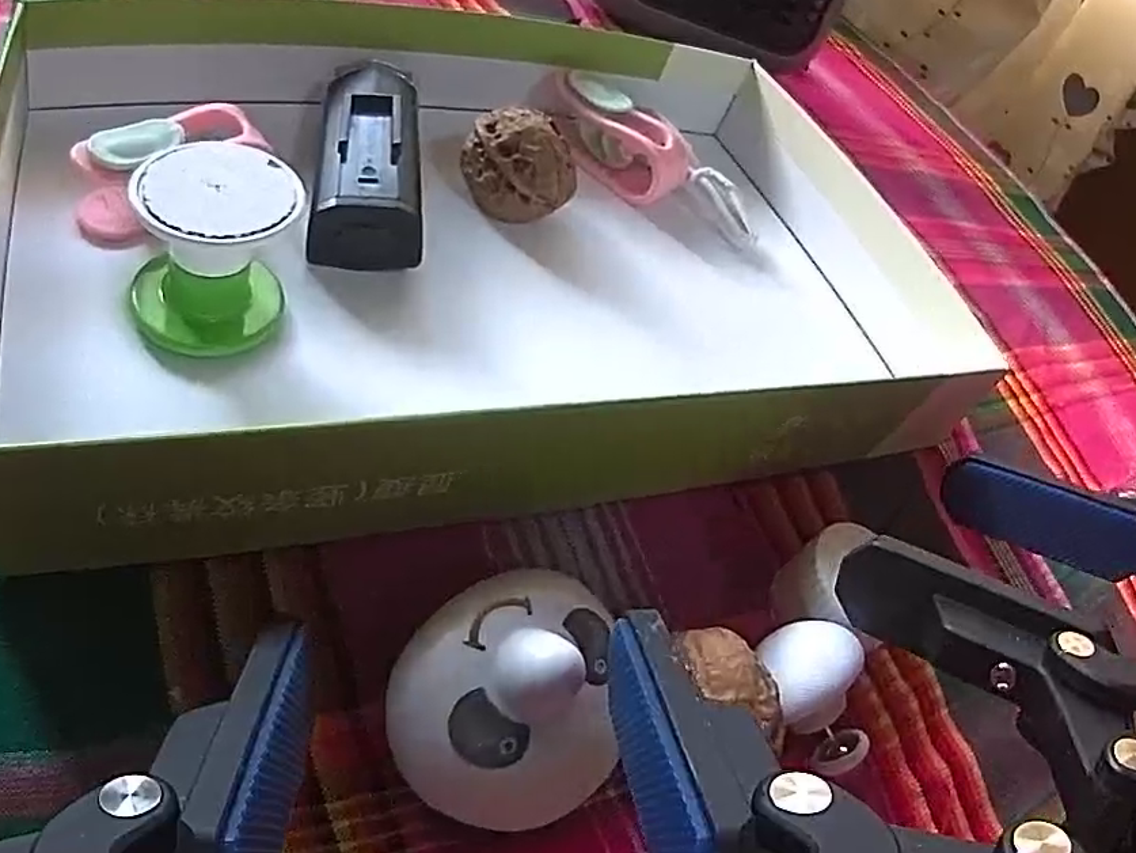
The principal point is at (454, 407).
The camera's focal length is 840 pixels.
camera frame is x right, y down, z forward. where is the white egg-shaped toy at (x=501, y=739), in inches?
=> (0.2, 1.8, 4.6)
camera frame is x right, y down, z forward. where is the walnut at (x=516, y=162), in inches?
=> (0.6, -2.6, 8.1)
